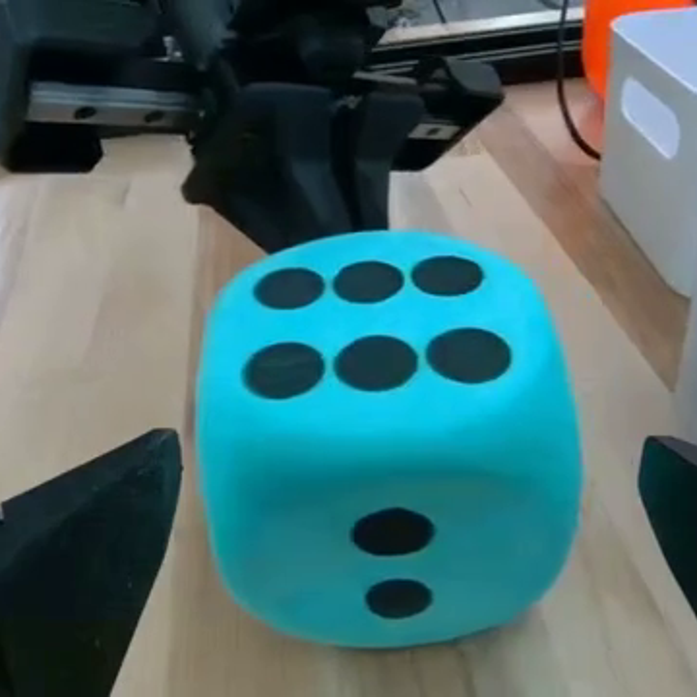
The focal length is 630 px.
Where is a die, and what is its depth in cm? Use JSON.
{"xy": [335, 525], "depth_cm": 11.8}
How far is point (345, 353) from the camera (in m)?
0.120
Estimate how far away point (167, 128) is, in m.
0.194
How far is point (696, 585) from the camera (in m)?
0.092
